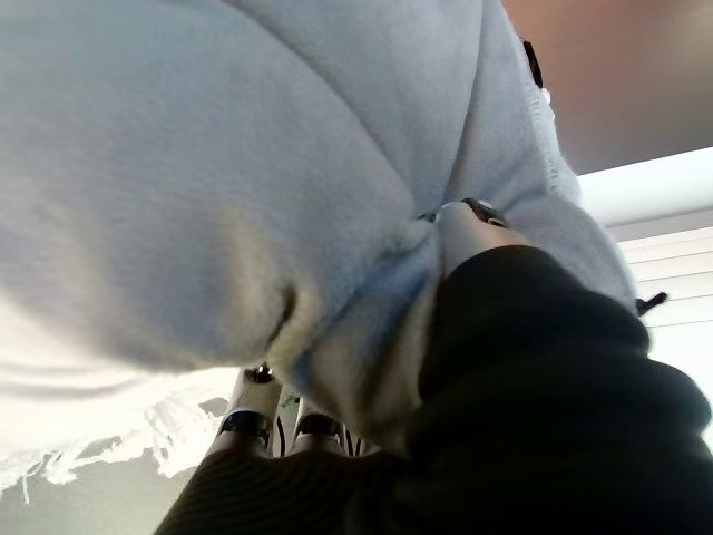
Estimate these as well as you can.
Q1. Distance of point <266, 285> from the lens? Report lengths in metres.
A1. Roughly 0.066 m.

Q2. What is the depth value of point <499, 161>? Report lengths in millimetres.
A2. Roughly 98 mm.

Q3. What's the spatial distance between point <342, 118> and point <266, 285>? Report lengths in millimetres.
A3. Roughly 38 mm.

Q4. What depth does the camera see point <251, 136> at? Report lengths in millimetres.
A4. Roughly 63 mm.

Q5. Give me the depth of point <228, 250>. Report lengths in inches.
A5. Roughly 2.5 in.

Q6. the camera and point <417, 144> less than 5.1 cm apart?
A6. No.

